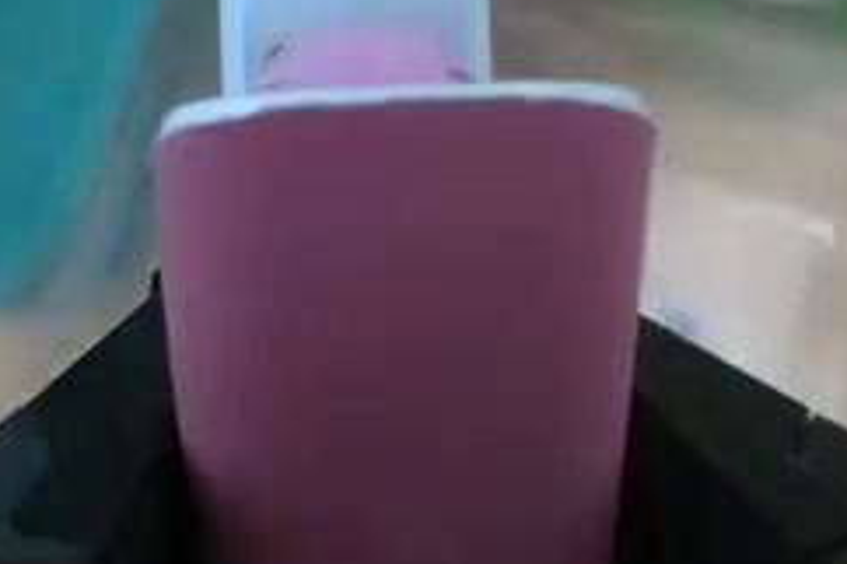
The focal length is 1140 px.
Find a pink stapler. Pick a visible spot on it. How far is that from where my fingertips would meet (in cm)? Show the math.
Where the fingertips would meet: pixel (387, 337), depth ≈ 11.0 cm
Pink stapler: pixel (400, 338), depth ≈ 7.2 cm
Forward = object depth − fingertip depth = 7.2 − 11.0 = -3.8 cm
Right of the fingertips ≈ -0.3 cm
Down from the fingertips ≈ -0.6 cm
Total distance = √(forward² + right² + down²) = √((-3.8)² + (-0.3)² + (-0.6)²) = 3.9 cm
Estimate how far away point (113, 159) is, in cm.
26.2
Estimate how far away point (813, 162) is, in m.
0.34
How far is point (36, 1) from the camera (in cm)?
37.7
